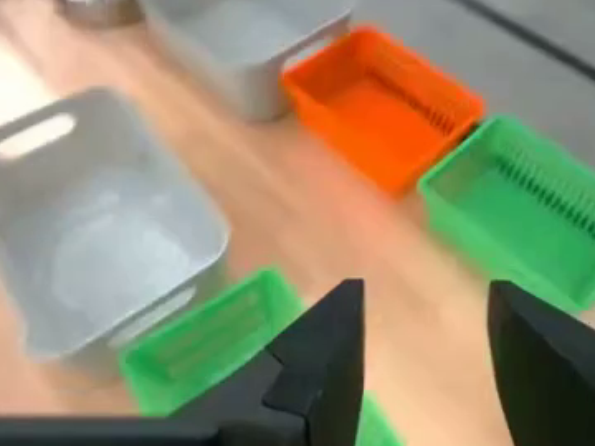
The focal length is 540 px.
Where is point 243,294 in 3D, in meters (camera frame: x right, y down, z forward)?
(-0.035, 0.048, 0.373)

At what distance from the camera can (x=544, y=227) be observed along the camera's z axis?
1.401ft

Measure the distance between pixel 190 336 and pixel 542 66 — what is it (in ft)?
5.759

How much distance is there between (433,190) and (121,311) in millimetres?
256

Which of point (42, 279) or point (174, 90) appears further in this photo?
point (174, 90)

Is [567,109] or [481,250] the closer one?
[481,250]

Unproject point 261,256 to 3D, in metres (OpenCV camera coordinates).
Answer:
(-0.027, 0.027, 0.442)

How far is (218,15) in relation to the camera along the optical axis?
602mm

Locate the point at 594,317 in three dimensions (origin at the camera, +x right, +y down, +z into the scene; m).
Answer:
(0.228, 0.074, 0.386)

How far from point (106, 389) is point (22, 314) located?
0.079 m

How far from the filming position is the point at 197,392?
386 millimetres

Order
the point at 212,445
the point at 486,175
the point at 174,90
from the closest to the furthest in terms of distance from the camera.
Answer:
the point at 212,445 → the point at 486,175 → the point at 174,90

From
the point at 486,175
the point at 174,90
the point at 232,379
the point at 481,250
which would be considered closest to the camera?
the point at 232,379

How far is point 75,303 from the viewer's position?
1.413 ft

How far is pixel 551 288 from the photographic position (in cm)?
34.8

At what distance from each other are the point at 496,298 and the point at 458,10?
6.773 feet

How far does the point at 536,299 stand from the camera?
8.6 cm

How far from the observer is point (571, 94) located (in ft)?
5.442

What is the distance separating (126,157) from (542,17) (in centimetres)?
187.6

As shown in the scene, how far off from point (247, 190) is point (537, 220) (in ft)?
0.827

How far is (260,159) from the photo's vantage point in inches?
19.57

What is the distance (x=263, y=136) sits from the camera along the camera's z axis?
0.512m
